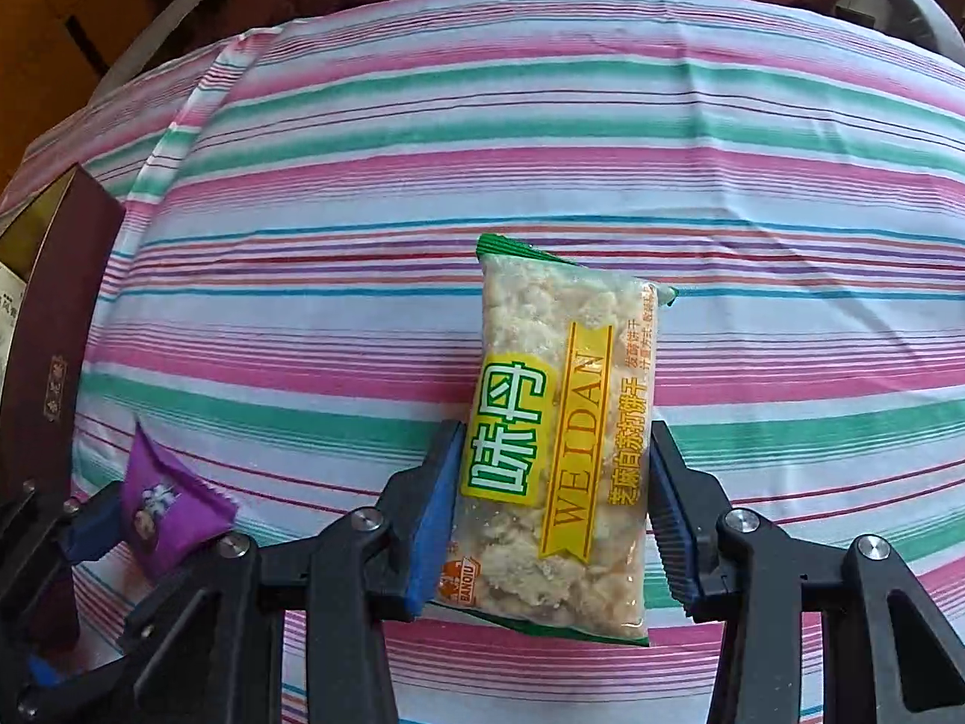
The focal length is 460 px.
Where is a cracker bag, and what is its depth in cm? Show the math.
Pixel: (562, 446)
Endpoints: (468, 427), (647, 447)
Size in pixels = √((647 - 468)² + (447 - 427)²) = 180 px
True size ≈ 4.3 cm
Depth = focal length × true size / size in pixels = 460 × 4.3 / 180 = 11.0 cm
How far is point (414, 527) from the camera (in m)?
0.077
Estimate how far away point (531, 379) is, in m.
0.110
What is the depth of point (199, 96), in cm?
24.7
